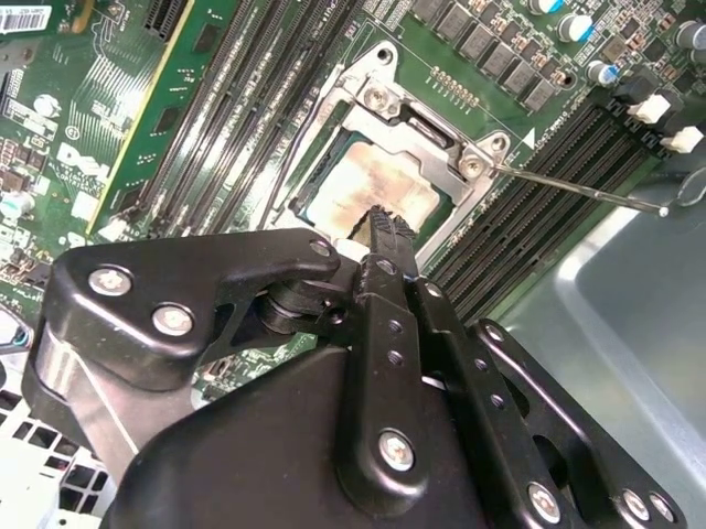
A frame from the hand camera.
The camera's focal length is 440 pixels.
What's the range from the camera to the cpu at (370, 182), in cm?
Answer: roughly 17.0 cm
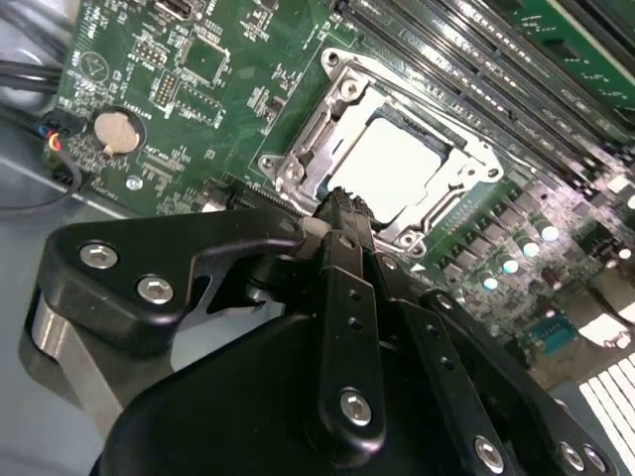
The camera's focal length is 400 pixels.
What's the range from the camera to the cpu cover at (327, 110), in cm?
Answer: roughly 17.0 cm
